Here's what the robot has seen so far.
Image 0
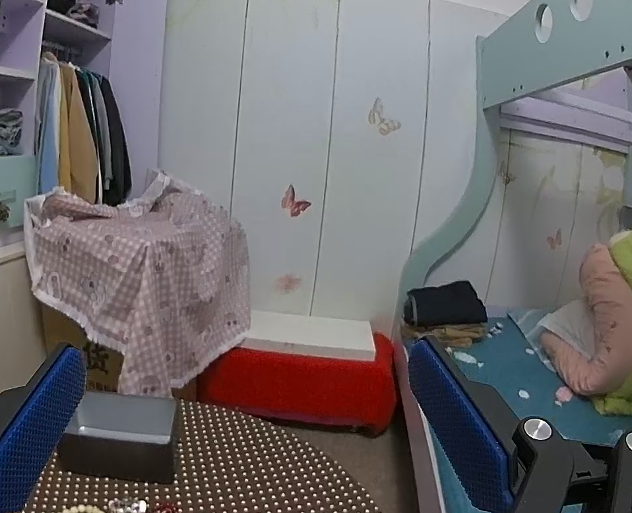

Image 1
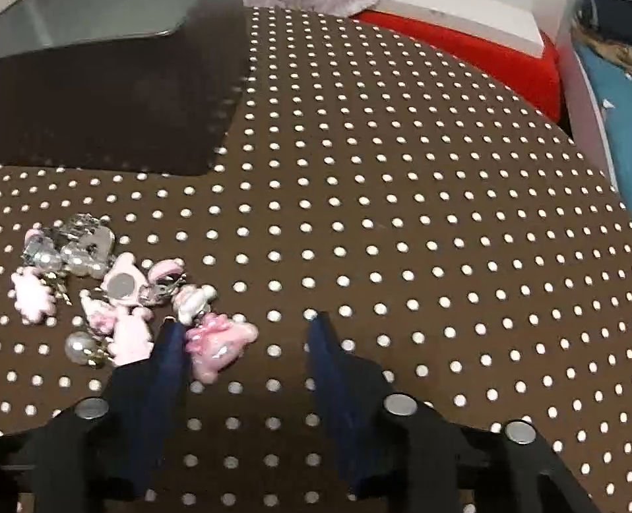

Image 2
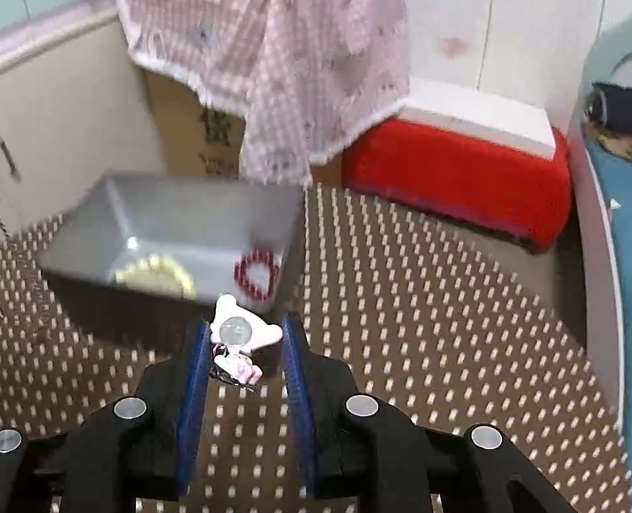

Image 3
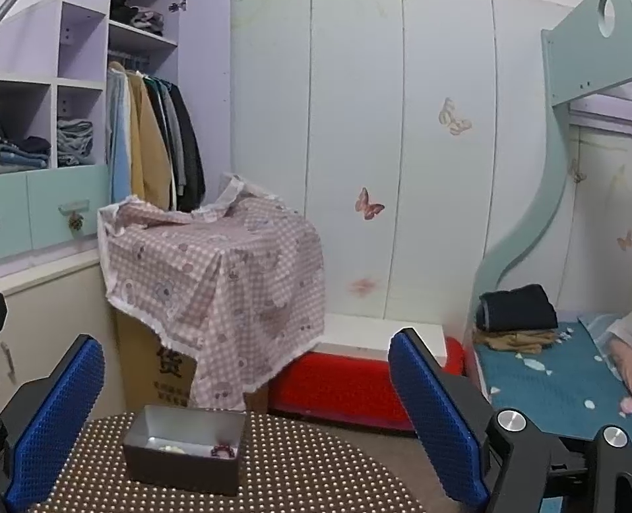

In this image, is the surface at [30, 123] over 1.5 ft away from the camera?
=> Yep
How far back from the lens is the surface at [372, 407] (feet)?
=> Approx. 5.1 ft
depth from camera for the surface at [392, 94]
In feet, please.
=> Approx. 5.3 ft
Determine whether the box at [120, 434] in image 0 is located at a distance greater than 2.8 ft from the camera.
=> Nope
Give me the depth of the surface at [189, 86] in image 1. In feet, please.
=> Approx. 0.4 ft
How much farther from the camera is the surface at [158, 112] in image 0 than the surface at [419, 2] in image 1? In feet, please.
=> 2.0 ft
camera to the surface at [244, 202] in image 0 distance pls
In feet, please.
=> Approx. 5.8 ft
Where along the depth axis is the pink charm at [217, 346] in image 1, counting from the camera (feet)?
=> Approx. 0.4 ft
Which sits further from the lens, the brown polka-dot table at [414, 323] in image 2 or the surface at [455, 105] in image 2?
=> The surface at [455, 105] in image 2
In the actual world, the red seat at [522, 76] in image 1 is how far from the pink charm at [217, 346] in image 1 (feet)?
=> Approx. 4.0 ft
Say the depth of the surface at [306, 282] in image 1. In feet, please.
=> Approx. 0.5 ft
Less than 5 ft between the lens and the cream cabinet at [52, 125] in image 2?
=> Yep
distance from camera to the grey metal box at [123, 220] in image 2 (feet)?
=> Approx. 0.9 ft
